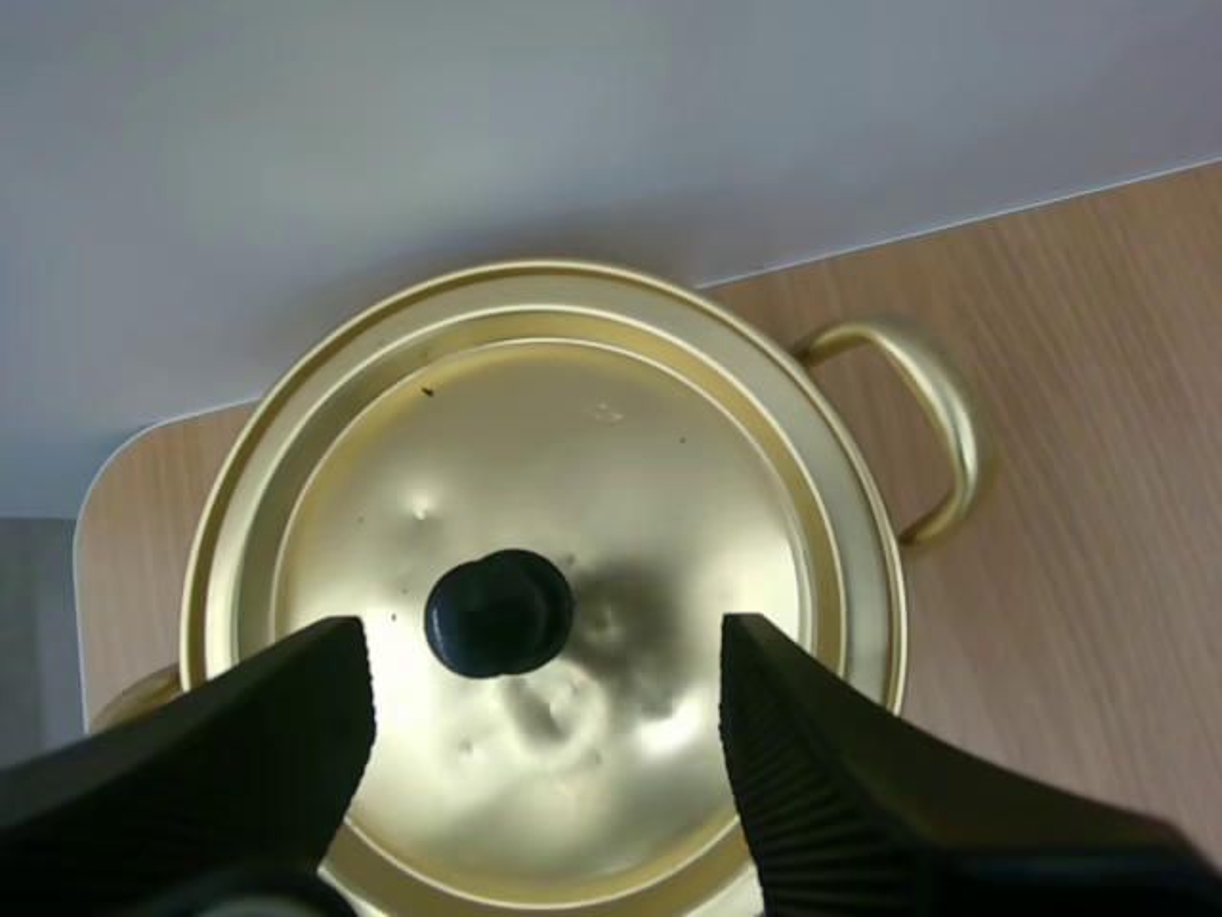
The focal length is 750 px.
To pick up the black knob, how wide is it across?
A) 3 cm
B) 2 cm
C) 7 cm
A) 3 cm
Can you tell how far the lid is from the camera?
A) 9 cm
B) 17 cm
B) 17 cm
The black knob at (503,614) is how far from the lid at (573,574) (cm)? Round it.
3 cm
